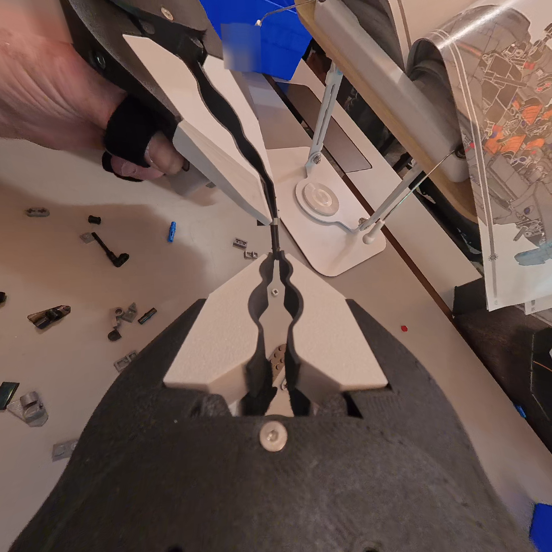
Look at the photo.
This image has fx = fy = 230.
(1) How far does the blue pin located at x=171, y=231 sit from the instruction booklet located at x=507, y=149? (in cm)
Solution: About 27.9 centimetres.
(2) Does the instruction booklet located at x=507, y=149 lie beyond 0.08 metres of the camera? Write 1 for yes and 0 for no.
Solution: 1
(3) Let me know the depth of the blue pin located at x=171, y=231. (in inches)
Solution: About 9.6 inches.
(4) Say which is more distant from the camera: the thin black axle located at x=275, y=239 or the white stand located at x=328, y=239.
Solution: The white stand.
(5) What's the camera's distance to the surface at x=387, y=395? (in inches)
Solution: About 2.4 inches.
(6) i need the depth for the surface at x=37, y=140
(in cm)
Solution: About 15.3 centimetres.
